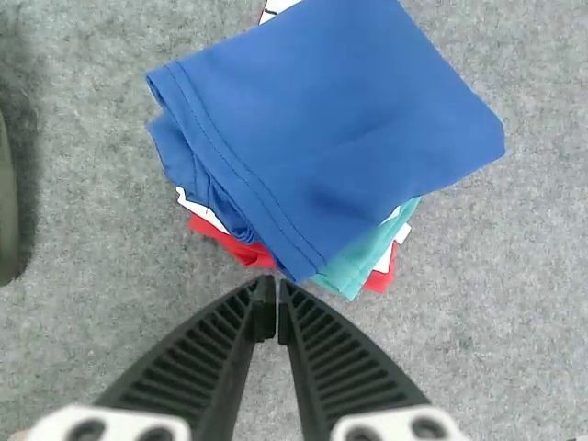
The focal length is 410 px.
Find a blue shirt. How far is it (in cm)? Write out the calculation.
Location: (322, 129)
Opposite edges: (191, 199), (433, 46)
Apparent size = √((433 - 191)² + (199 - 46)²) = 286 px
Actual size ≈ 17.0 cm
Depth = focal length · actual size / apparent size = 410 · 17.0 / 286 = 24.4 cm
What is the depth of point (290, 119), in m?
0.231
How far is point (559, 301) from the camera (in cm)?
37.0
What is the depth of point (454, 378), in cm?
33.9
